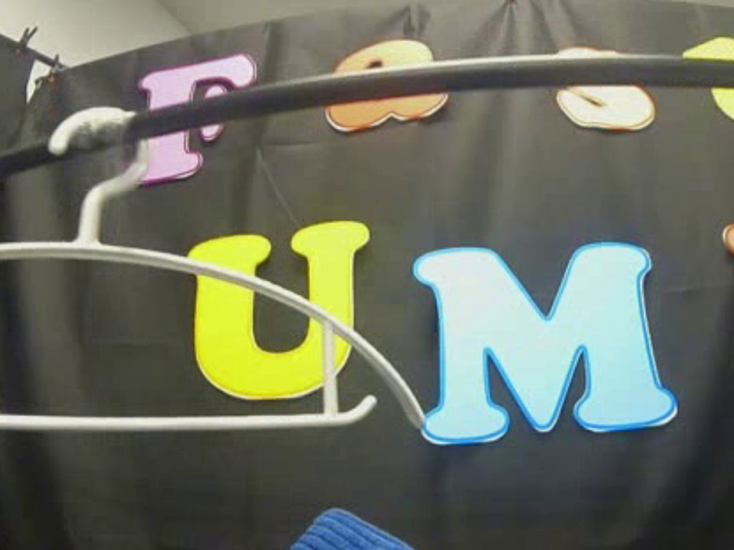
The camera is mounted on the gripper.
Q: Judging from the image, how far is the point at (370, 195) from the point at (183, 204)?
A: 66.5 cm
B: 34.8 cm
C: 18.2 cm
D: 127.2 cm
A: B
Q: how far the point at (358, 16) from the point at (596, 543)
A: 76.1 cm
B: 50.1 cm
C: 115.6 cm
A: C
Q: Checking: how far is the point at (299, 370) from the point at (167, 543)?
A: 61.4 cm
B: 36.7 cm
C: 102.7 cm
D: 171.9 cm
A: B
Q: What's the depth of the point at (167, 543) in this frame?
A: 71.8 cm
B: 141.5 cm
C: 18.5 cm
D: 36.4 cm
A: A
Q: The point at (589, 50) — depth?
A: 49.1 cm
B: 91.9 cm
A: B
